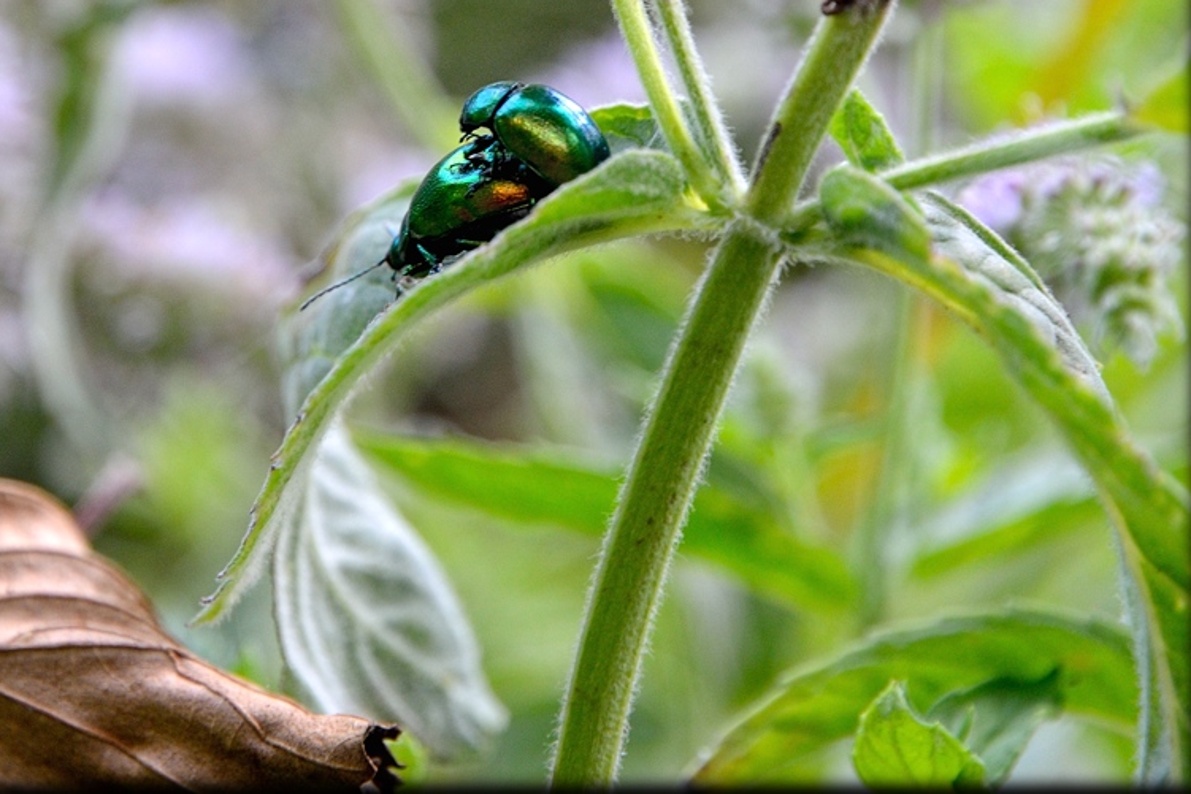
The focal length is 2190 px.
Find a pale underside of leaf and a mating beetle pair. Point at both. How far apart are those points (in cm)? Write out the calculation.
Pale underside of leaf: at (519, 246), depth ≈ 9.3 cm
Mating beetle pair: at (494, 173), depth ≈ 10.3 cm
Offset in the image plane ≈ 0.4 cm
Depth offset = 10.3 - 9.3 = 1.0 cm
Total distance = √(offset in the image plane² + depth offset²) = √(0.4² + 1.0²) = 1.1 cm
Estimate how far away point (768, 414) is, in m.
0.15
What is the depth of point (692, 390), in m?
0.10
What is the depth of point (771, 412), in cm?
14.6
